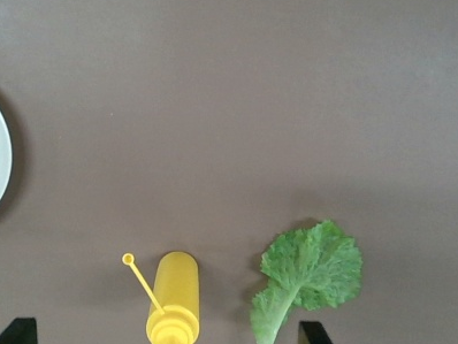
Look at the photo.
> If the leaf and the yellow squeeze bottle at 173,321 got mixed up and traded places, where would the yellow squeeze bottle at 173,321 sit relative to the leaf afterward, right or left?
Right
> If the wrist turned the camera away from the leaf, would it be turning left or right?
Left
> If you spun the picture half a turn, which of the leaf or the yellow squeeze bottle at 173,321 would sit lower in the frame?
The leaf
